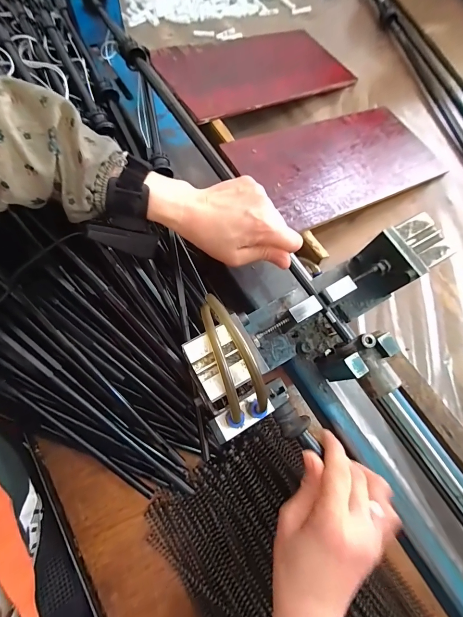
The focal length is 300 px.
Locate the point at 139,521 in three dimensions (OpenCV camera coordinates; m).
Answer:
(-0.105, 0.238, 0.338)

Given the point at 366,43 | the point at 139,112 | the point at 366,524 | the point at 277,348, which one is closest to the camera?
the point at 366,524

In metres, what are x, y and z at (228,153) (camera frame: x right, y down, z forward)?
(-0.006, -0.217, 0.410)

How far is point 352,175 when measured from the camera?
44.9 cm

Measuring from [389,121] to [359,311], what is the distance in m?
0.413

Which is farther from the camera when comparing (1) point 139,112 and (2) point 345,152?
(2) point 345,152

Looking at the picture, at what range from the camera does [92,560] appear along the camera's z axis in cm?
32.4

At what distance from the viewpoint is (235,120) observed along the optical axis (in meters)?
0.514

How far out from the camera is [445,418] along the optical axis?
389mm

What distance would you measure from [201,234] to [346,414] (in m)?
0.229

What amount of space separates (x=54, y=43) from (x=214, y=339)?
445mm

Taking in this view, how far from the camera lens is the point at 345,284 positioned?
291mm

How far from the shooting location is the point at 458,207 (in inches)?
19.75

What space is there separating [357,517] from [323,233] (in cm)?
37.0

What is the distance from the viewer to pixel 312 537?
23.4cm

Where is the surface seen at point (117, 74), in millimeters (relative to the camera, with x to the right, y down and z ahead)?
(-179, -364, 441)

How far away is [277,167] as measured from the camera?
41.9 centimetres

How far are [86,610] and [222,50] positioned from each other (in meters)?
0.786

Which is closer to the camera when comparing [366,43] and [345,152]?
[345,152]

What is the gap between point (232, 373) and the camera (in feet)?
0.796

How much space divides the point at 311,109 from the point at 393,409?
1.709 ft

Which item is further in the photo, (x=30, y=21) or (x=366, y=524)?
(x=30, y=21)

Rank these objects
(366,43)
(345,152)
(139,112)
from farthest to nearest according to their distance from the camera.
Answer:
(366,43) → (345,152) → (139,112)
